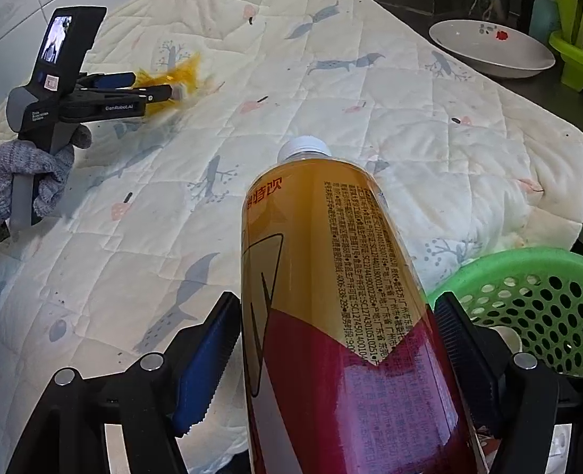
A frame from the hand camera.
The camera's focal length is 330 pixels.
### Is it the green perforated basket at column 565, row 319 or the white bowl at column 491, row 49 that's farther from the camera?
the white bowl

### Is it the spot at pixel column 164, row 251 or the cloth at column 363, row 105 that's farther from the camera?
the cloth at column 363, row 105

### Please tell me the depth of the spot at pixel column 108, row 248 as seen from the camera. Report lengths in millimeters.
roughly 259 millimeters

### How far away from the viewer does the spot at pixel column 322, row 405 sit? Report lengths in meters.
roughly 0.071 meters

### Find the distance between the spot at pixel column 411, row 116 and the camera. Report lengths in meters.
roughly 0.274 meters

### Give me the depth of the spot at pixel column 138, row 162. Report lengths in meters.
roughly 0.323 meters

